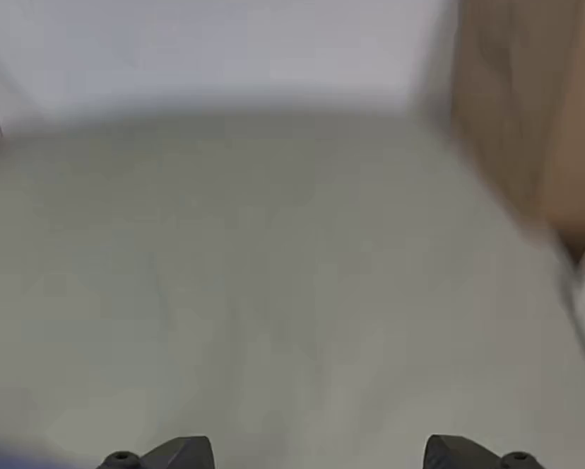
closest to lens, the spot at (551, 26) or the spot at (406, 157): the spot at (551, 26)
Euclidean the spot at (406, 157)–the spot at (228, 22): 597 mm
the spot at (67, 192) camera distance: 844 mm
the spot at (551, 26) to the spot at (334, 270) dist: 507 mm
